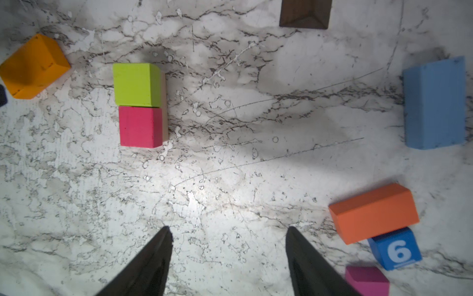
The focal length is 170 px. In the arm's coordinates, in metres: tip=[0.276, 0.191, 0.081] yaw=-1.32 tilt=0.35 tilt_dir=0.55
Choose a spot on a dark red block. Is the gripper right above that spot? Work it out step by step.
Dark red block: at (140, 119)
Spot straight below the gripper: (235, 188)
Offset right in the picture ≈ -0.073 m
Offset up in the picture ≈ 0.062 m
Picture right, in the arm's axes = (cos(yaw), sin(yaw)) = (cos(-1.32), sin(-1.32)) = (0.248, -0.969)
Picture up, in the arm's axes = (-sin(yaw), cos(yaw)) = (0.969, 0.248)
Move = offset right × picture right + offset up × picture up = -0.073 × (0.248, -0.969) + 0.062 × (0.969, 0.248) = (0.042, 0.086) m
Goal = tip + move = (0.276, 0.191) + (0.042, 0.086) = (0.318, 0.277) m
Distance to move = √(0.042² + 0.086²) = 0.096 m
Lined up (within 0.02 m)? 0.096 ≥ 0.02, so no
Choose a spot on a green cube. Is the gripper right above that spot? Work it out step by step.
Green cube: at (137, 78)
Spot straight below the gripper: (235, 188)
Offset right in the picture ≈ -0.073 m
Offset up in the picture ≈ 0.091 m
Picture right, in the arm's axes = (cos(yaw), sin(yaw)) = (cos(-1.32), sin(-1.32)) = (0.248, -0.969)
Picture up, in the arm's axes = (-sin(yaw), cos(yaw)) = (0.969, 0.248)
Move = offset right × picture right + offset up × picture up = -0.073 × (0.248, -0.969) + 0.091 × (0.969, 0.248) = (0.070, 0.093) m
Goal = tip + move = (0.276, 0.191) + (0.070, 0.093) = (0.346, 0.284) m
Distance to move = √(0.070² + 0.093²) = 0.116 m
Lined up (within 0.02 m)? 0.116 ≥ 0.02, so no
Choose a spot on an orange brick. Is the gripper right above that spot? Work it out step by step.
Orange brick: at (381, 211)
Spot straight below the gripper: (235, 188)
Offset right in the picture ≈ 0.125 m
Offset up in the picture ≈ -0.009 m
Picture right, in the arm's axes = (cos(yaw), sin(yaw)) = (cos(-1.32), sin(-1.32)) = (0.248, -0.969)
Picture up, in the arm's axes = (-sin(yaw), cos(yaw)) = (0.969, 0.248)
Move = offset right × picture right + offset up × picture up = 0.125 × (0.248, -0.969) + (-0.009) × (0.969, 0.248) = (0.022, -0.123) m
Goal = tip + move = (0.276, 0.191) + (0.022, -0.123) = (0.298, 0.068) m
Distance to move = √(0.022² + (-0.123)²) = 0.125 m
Lined up (within 0.02 m)? 0.125 ≥ 0.02, so no
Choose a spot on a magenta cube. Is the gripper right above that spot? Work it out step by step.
Magenta cube: at (368, 281)
Spot straight below the gripper: (235, 188)
Offset right in the picture ≈ 0.124 m
Offset up in the picture ≈ -0.075 m
Picture right, in the arm's axes = (cos(yaw), sin(yaw)) = (cos(-1.32), sin(-1.32)) = (0.248, -0.969)
Picture up, in the arm's axes = (-sin(yaw), cos(yaw)) = (0.969, 0.248)
Move = offset right × picture right + offset up × picture up = 0.124 × (0.248, -0.969) + (-0.075) × (0.969, 0.248) = (-0.042, -0.139) m
Goal = tip + move = (0.276, 0.191) + (-0.042, -0.139) = (0.234, 0.052) m
Distance to move = √((-0.042)² + (-0.139)²) = 0.145 m
Lined up (within 0.02 m)? 0.145 ≥ 0.02, so no
